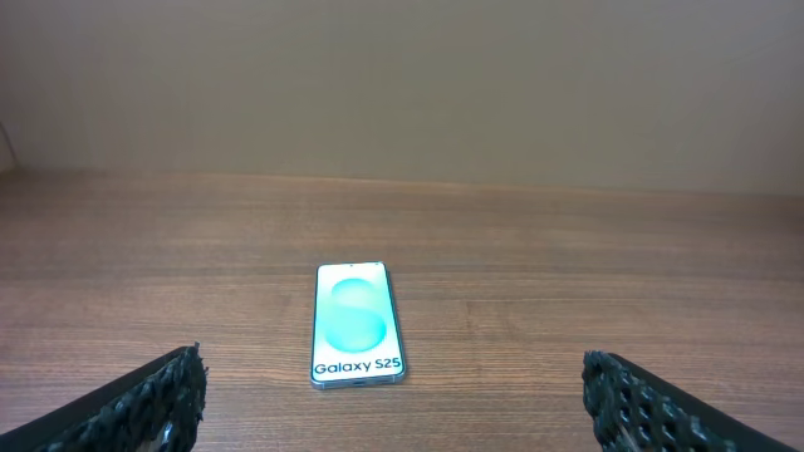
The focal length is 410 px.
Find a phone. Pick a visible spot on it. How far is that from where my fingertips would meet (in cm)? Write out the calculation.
Where the fingertips would meet: at (398, 371), depth ≈ 9.5 cm
Phone: at (358, 357), depth ≈ 31.0 cm
Ahead = object depth - fingertip depth = 31.0 - 9.5 = 21.5 cm
Right of the fingertips ≈ -3.3 cm
Down from the fingertips ≈ 6.5 cm
Total distance = √(ahead² + right² + down²) = √(21.5² + (-3.3)² + 6.5²) = 22.7 cm
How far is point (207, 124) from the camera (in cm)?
58.5
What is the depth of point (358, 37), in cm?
52.8
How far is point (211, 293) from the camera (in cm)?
38.2
